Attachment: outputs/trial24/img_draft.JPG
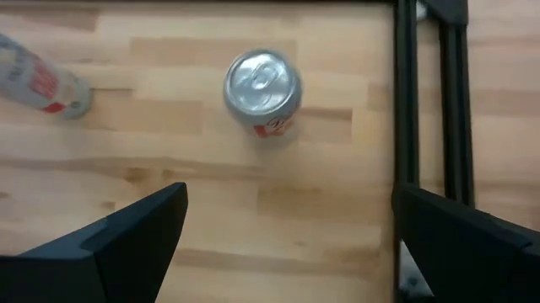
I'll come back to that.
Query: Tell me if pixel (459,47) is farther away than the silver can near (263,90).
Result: yes
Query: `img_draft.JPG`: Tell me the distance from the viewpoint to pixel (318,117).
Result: That's 13.1 inches.
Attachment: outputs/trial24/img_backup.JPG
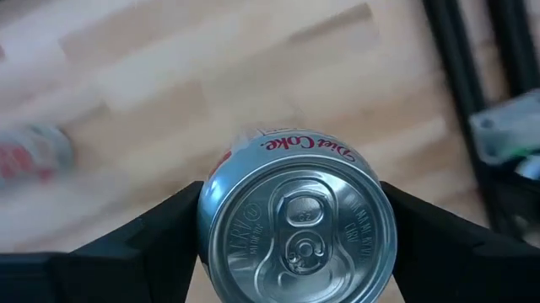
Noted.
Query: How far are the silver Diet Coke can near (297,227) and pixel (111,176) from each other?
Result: ~11.3 inches
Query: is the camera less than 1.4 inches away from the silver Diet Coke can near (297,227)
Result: no
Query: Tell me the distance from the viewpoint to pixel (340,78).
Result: Roughly 11.1 inches from the viewpoint.
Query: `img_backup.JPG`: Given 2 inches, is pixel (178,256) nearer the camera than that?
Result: no
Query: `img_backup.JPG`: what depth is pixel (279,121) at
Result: That's 11.4 inches.
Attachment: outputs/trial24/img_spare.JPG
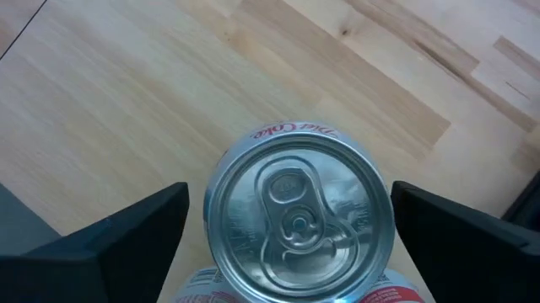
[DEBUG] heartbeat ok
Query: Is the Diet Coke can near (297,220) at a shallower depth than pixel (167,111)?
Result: yes
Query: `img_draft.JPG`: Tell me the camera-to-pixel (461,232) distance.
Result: Estimated at 2.9 inches.
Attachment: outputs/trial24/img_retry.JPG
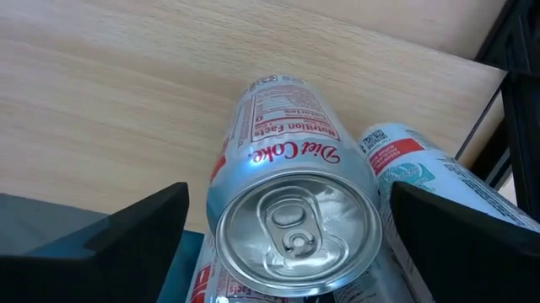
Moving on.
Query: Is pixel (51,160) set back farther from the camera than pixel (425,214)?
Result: yes
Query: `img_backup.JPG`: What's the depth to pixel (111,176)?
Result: Estimated at 11.9 inches.
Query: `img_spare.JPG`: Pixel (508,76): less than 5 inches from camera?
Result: no
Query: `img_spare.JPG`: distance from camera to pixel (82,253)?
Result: 2.3 inches, roughly.
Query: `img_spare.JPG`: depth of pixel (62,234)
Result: Roughly 8.4 inches from the viewpoint.
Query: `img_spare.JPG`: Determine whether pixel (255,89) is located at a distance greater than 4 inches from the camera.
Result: yes
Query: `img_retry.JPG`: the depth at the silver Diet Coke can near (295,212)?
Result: It's roughly 3.5 inches from the lens.
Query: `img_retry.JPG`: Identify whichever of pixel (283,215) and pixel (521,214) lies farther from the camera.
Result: The farther one is pixel (521,214).
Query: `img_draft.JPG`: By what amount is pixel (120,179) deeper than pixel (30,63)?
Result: About 2.6 inches further away.
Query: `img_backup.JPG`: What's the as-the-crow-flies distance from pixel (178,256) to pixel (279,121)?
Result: I'd say 8.8 inches.
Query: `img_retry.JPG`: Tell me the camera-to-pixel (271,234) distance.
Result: It's 3.5 inches away.
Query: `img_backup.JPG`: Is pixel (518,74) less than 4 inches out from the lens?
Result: no
